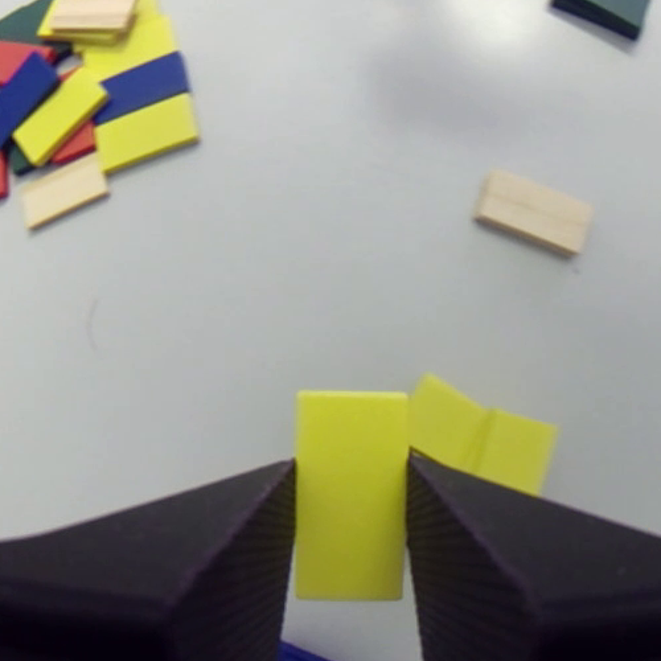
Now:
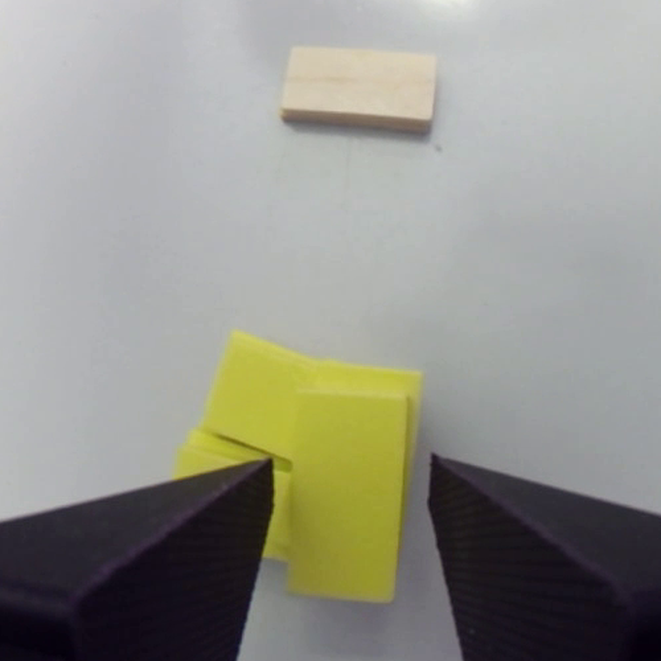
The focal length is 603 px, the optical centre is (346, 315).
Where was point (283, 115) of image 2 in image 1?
[476, 217]
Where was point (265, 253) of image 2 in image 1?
[441, 314]
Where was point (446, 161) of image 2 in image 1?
[579, 281]
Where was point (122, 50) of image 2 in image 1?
[350, 117]
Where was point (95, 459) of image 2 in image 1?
[268, 437]
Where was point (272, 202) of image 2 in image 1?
[454, 279]
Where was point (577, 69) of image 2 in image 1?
out of view
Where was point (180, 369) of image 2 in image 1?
[358, 383]
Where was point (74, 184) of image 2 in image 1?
[294, 217]
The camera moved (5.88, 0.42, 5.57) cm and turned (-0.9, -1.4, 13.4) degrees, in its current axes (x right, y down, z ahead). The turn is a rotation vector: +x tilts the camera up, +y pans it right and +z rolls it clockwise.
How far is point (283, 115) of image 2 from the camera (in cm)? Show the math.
Match in image 1: (476, 217)
Lens distortion: too large to triangulate
Estimated depth ≈ 15.3 cm
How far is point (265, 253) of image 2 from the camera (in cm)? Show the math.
Match in image 1: (441, 314)
Lens distortion: small
With the camera's turn undone = (441, 314) rotated by (0.9, 1.4, -13.4) degrees = (452, 281)
Shift in x = 452 - 265 = 187 px
Pixels from centre = 452 - 346 = 106 px
Depth = (focal length * move right - pixels from centre * move ahead) / shift = (603 * 5.88 - 106 * 5.57) / 187 = (3545.64 - 590.42) / 187 = 2955.22 / 187 = 15.8 cm
